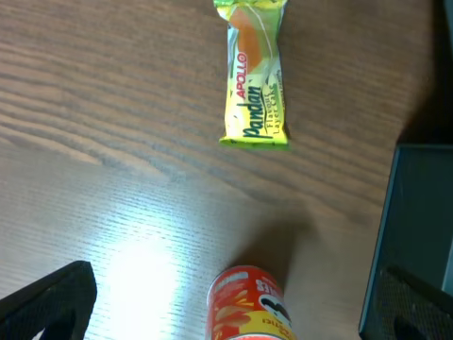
If the gripper were to line up with the yellow-and-red packet at pixel (255, 109), would it shift left or right? right
how much do i slide the jaws over and up or down so they're lined up on the can at pixel (248, 315)
Give it in centimeters. Leave out the unit. Count right and down as positive. [1.1, 10.0]
I need the approach-axis distance from the fingertips to the yellow-and-red packet at pixel (255, 109). Give it in centimeters. Leave out the unit. 16.4
Along the tool's pointing axis, how far past the tip is the can at pixel (248, 315) in centimeters? Leave out the unit. 6.6
